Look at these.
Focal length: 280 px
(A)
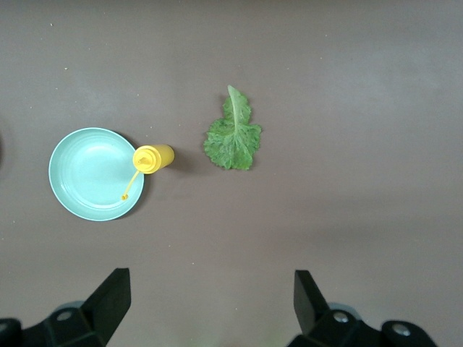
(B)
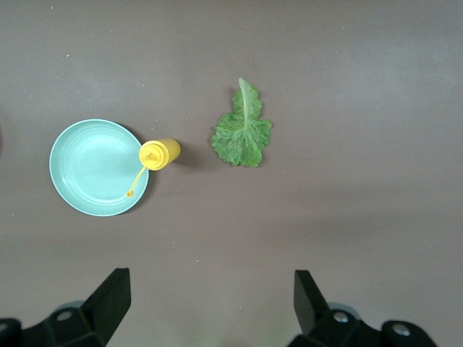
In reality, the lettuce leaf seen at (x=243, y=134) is 107 millimetres wide.
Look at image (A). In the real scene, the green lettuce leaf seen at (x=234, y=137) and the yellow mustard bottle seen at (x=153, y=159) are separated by 196 millimetres, point to point.
